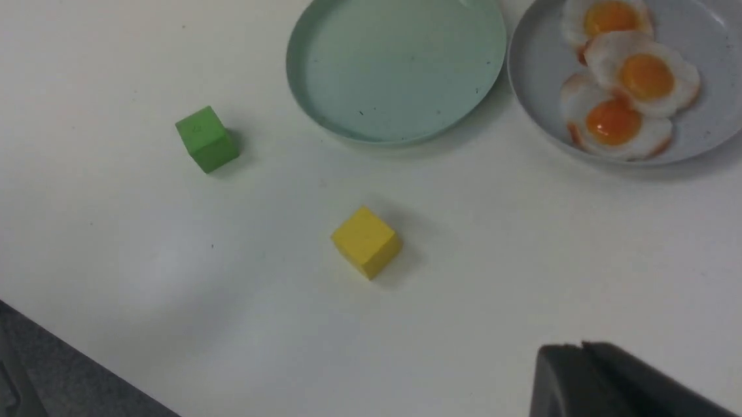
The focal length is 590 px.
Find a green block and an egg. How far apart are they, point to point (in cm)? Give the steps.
Green block: pixel (207, 141), depth ≈ 48.7 cm
Egg: pixel (620, 135), depth ≈ 45.0 cm
Gap in the image plane ≈ 32.0 cm
Depth gap = 48.7 - 45.0 = 3.7 cm
Straight-line distance = sqrt(gap in the image plane^2 + depth gap^2) = sqrt(32.0^2 + 3.7^2) = 32.2 cm
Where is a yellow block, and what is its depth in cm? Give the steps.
Location: (368, 241)
Opposite edges: (347, 221), (388, 262)
Span in pixels = sqrt((388 - 347)^2 + (262 - 221)^2) = 58 px
Actual span ≈ 4.4 cm
Distance from the camera = focal length * actual span / span in pixels = 590 * 4.4 / 58 = 44.8 cm
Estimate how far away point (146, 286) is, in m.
0.490
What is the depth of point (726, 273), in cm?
40.9
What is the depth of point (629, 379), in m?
0.094
